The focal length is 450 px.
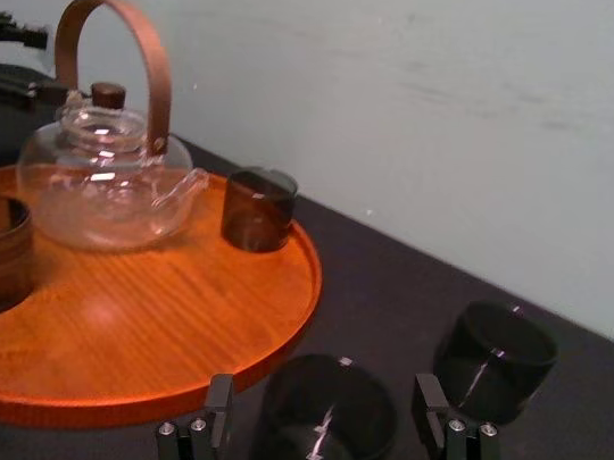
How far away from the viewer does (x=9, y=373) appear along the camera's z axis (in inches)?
9.85

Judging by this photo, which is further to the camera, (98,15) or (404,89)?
(98,15)

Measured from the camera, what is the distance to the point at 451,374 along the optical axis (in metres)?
0.305

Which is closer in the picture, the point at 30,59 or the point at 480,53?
the point at 480,53

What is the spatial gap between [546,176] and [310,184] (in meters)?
0.267

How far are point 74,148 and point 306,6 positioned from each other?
303 millimetres

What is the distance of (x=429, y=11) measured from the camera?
0.440m

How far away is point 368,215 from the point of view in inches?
21.26

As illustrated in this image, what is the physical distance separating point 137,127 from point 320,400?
0.255 metres

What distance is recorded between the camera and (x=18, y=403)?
221 millimetres

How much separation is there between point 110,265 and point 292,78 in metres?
0.312

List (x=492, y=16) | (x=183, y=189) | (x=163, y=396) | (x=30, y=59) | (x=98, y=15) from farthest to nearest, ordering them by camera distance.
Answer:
(x=30, y=59) > (x=98, y=15) > (x=492, y=16) > (x=183, y=189) > (x=163, y=396)

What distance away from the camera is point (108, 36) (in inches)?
27.37

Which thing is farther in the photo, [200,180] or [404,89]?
[404,89]

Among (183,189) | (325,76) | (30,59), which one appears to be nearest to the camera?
(183,189)

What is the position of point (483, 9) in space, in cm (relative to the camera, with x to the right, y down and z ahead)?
(16.1, -20.0, 41.5)

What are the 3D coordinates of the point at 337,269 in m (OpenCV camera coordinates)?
(0.029, 0.038, 0.428)

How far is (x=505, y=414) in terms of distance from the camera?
28.9 centimetres

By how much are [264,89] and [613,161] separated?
1.266ft

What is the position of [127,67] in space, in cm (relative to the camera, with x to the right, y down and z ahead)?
(-27.3, -24.7, 69.3)

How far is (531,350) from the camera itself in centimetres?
31.6

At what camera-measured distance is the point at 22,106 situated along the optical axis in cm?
35.5

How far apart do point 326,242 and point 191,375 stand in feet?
0.759
